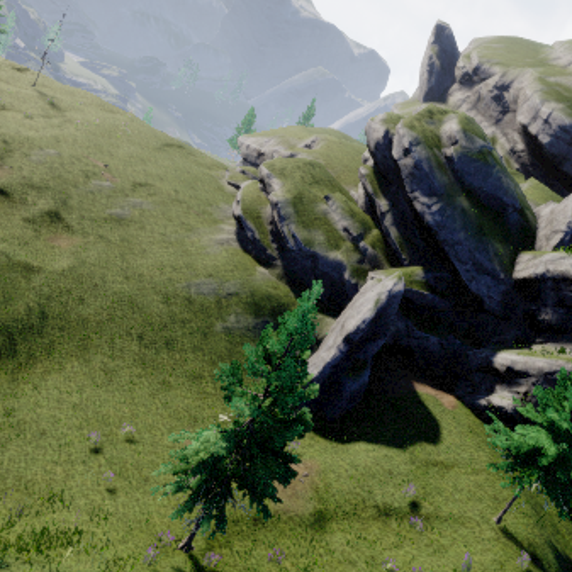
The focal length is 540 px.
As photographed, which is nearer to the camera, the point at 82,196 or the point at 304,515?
the point at 304,515

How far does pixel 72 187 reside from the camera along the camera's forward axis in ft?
132

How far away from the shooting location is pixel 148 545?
2015cm

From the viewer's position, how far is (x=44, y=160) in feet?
136

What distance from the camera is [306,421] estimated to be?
61.8ft

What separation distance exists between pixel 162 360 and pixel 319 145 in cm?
3096

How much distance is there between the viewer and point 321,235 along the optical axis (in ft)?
128

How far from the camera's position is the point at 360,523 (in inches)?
974

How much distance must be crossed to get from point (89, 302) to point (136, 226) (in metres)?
8.58

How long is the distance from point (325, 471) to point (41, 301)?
1735cm

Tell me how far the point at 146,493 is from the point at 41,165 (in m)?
26.5

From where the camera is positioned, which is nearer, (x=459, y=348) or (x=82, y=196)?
(x=459, y=348)

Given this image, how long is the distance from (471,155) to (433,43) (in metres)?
44.5

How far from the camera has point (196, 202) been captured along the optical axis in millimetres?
44902

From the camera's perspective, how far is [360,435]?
29.6 m

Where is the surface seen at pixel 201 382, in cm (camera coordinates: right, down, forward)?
(-435, 503, 3158)

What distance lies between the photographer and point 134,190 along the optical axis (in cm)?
4328

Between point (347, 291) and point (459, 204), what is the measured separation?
9.63 metres

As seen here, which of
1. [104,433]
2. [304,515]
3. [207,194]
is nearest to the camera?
[304,515]

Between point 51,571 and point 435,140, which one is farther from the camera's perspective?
point 435,140

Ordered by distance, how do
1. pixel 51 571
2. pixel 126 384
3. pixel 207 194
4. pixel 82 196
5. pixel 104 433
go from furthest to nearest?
pixel 207 194 > pixel 82 196 > pixel 126 384 > pixel 104 433 > pixel 51 571

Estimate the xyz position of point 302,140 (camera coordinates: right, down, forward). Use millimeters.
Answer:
(2055, -16013, 57657)

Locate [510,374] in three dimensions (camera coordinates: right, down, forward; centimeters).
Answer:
(1270, 487, 2992)
